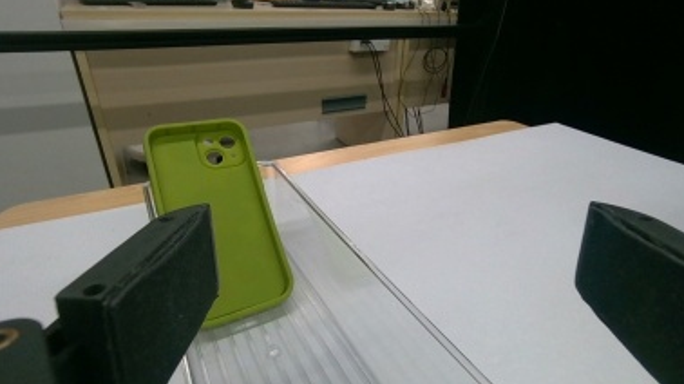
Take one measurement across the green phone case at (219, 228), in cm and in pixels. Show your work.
Physical span ≈ 15.2 cm
Edges: (186, 124), (247, 316)
Apparent span = √((247 − 186)² + (316 − 124)²) = 201 px
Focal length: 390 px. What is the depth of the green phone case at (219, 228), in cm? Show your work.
Distance = focal length × physical span ÷ apparent span = 390 × 15.2 ÷ 201 = 29.5 cm
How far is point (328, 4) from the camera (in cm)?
162.3
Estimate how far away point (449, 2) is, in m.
1.73
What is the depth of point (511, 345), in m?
0.26
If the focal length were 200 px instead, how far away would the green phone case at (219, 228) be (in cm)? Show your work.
Distance = focal length × physical span ÷ apparent span = 200 × 15.2 ÷ 201 = 15.1 cm
